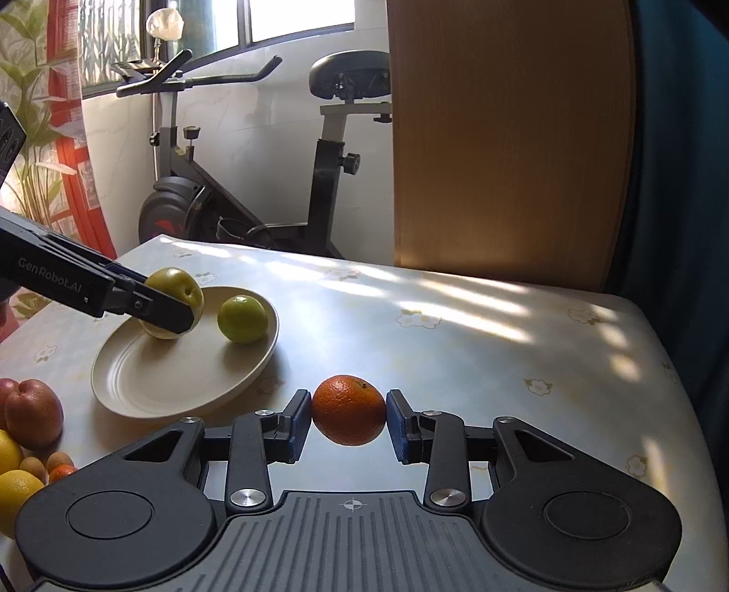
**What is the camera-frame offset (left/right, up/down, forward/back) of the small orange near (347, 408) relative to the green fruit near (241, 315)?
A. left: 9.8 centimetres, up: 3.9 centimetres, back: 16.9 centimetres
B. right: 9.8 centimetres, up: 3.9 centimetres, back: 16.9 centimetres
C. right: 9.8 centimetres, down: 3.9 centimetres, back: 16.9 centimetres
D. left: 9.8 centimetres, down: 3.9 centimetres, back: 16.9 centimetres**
C. right: 9.8 centimetres, down: 3.9 centimetres, back: 16.9 centimetres

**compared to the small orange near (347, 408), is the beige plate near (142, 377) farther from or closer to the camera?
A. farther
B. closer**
A. farther

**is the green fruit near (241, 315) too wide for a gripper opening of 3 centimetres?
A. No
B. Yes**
B. Yes

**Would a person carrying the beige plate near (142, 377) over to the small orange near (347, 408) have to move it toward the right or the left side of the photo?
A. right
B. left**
A. right

